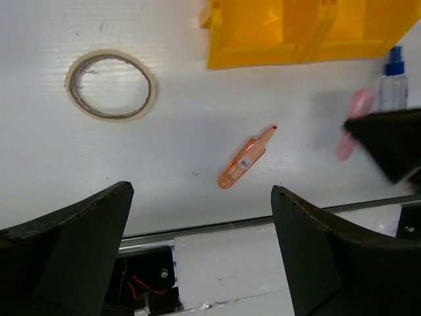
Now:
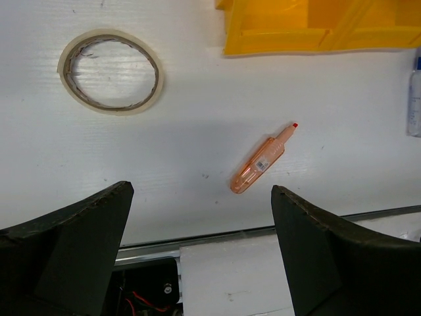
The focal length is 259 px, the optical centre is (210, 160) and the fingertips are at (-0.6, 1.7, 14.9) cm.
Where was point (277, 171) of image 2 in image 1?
[260, 169]
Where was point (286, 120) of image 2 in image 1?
[267, 122]
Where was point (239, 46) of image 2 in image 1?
[220, 60]
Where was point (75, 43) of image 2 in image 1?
[79, 62]
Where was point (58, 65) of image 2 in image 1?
[64, 81]
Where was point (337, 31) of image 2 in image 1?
[305, 46]
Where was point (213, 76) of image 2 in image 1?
[199, 86]
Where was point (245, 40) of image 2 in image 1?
[225, 55]
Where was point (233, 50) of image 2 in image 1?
[216, 64]
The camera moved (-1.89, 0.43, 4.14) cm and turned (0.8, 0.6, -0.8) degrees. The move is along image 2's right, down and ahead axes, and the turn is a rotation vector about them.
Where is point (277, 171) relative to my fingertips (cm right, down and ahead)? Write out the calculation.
In image 1: (260, 169)
Lens distortion: small
Without the rotation = (260, 169) rotated by (-0.8, -0.6, 0.8) degrees = (257, 173)
Parallax in x = 257 - 277 = -20 px
Pixels from centre = 257 - 210 = 47 px
Depth = (focal length · move right - pixels from centre · move ahead) / parallax = (259 · (-1.89) - 47 · 4.14) / (-20) = (-489.51 - 194.58) / (-20) = -684.09 / (-20) = 34.2 cm
Right of the camera = (x - centre x) · depth / focal length = (277 - 210) · 34.2 / 259 = 8.8 cm
Down from the camera = (y - centre y) · depth / focal length = (171 - 160) · 34.2 / 259 = 1.5 cm
Offset = (right, down, depth) - fingertips = (8.8, 1.5, 34.2) - (-0.6, 1.7, 14.9) = (9.4, -0.2, 19.3) cm
Between the fingers? no
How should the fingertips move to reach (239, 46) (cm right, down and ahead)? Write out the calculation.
In image 1: (220, 60)
Lens distortion: small
Without the rotation = (220, 60) rotated by (-0.8, -0.6, 0.8) degrees = (219, 64)
Parallax in x = 219 - 239 = -20 px
Pixels from centre = 219 - 210 = 9 px
Depth = (focal length · move right - pixels from centre · move ahead) / parallax = (259 · (-1.89) - 9 · 4.14) / (-20) = (-489.51 - 37.26) / (-20) = -526.77 / (-20) = 26.3 cm
Right of the camera = (x - centre x) · depth / focal length = (239 - 210) · 26.3 / 259 = 2.9 cm
Down from the camera = (y - centre y) · depth / focal length = (46 - 160) · 26.3 / 259 = -11.6 cm
Offset = (right, down, depth) - fingertips = (2.9, -11.6, 26.3) - (-0.6, 1.7, 14.9) = (3.5, -13.3, 11.4) cm
Between the fingers? no
